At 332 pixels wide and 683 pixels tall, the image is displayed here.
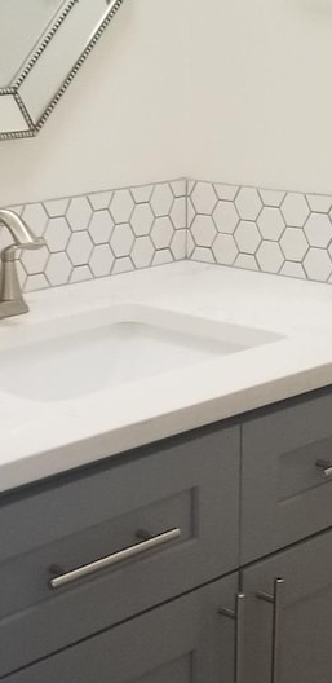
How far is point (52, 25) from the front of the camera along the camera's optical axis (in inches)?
76.2

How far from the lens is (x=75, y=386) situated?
182cm

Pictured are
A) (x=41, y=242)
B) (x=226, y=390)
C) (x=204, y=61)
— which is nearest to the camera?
(x=226, y=390)

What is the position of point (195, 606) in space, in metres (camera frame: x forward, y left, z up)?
(1.53, -0.03, -0.31)

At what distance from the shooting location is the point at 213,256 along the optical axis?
226 centimetres

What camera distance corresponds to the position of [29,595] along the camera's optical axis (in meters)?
1.32

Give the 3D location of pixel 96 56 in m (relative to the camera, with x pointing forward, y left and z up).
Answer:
(2.05, 0.11, 0.45)

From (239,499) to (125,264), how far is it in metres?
0.70

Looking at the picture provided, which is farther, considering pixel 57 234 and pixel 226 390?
pixel 57 234

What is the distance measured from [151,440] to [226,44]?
970mm

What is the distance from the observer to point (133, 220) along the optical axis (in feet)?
7.12

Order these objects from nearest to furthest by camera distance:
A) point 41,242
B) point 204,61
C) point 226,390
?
point 226,390, point 41,242, point 204,61

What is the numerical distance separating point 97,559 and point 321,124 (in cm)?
93

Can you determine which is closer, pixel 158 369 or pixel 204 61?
pixel 158 369

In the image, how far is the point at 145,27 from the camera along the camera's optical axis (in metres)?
2.12

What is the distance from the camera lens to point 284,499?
5.38ft

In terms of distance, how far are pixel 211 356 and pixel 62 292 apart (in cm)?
30

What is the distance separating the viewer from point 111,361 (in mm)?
1872

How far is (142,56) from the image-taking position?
6.98 ft

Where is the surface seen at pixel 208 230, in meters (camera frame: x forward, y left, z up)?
(2.25, -0.07, 0.19)

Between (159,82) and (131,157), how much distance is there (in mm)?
137

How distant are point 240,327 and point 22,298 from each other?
1.04 ft
